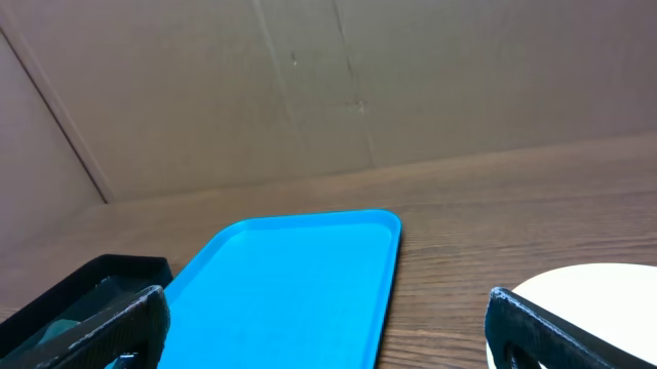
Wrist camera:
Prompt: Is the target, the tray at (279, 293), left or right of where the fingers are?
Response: Left.

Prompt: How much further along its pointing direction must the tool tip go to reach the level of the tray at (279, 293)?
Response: 22.8 cm.

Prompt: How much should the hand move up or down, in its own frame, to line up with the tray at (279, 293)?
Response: 20.8 cm down.

